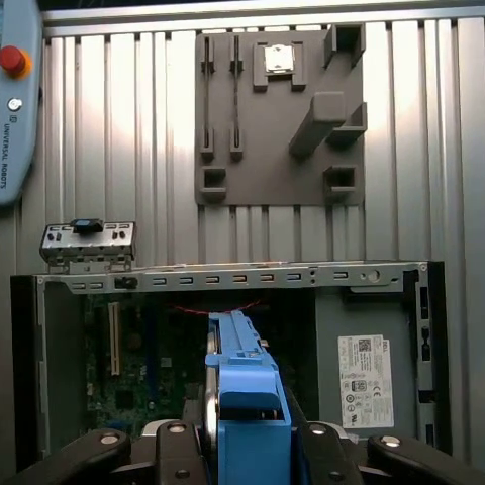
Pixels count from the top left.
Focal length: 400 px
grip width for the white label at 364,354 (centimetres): 4
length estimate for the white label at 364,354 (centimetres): 8
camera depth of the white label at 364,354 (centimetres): 33
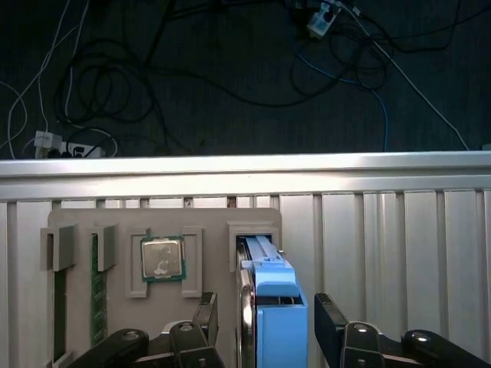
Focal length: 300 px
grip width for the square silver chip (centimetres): 3
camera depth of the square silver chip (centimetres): 26
